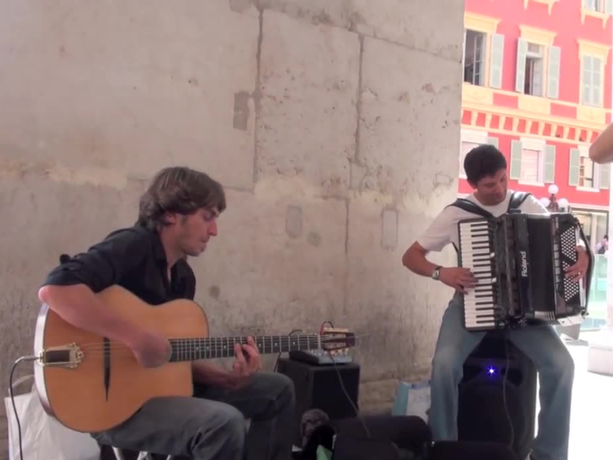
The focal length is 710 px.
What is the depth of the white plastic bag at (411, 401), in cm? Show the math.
Endpoints: (424, 380), (424, 420)
Actual size ≈ 20.1 cm
Apparent size = 420 − 380 = 40 px
Depth = focal length × actual size ÷ apparent size = 710 × 20.1 ÷ 40 = 356.8 cm
